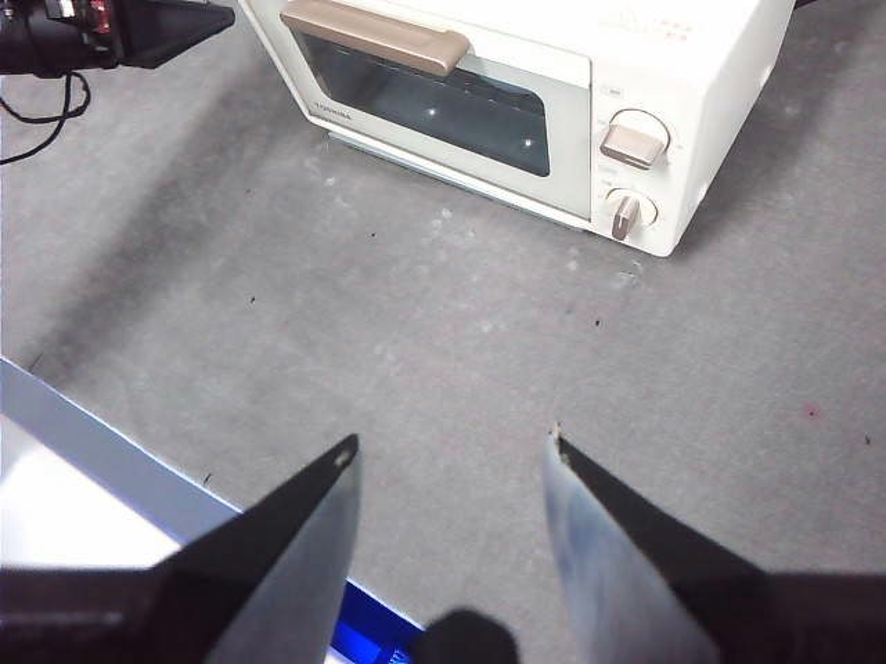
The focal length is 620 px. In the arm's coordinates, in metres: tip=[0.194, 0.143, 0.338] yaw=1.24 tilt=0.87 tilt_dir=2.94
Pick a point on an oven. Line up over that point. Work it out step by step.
Oven: pixel (665, 71)
Going straight down, the gripper lands at: (521, 595)
Offset right in the image: about 0.092 m
Offset up in the image: about 0.231 m
Image right, in the arm's axes = (cos(yaw), sin(yaw)) = (cos(1.24), sin(1.24)) = (0.325, 0.946)
Image up, in the arm's axes = (-sin(yaw), cos(yaw)) = (-0.946, 0.325)
Move = offset right * image right + offset up * image up = 0.092 * (0.325, 0.946) + 0.231 * (-0.946, 0.325) = (-0.189, 0.162) m
Goal = tip + move = (0.194, 0.143) + (-0.189, 0.162) = (0.005, 0.305) m
Distance to move = sqrt((-0.189)^2 + 0.162^2) = 0.249 m
Already lined up (within 0.02 m)? 0.249 >= 0.02, so no
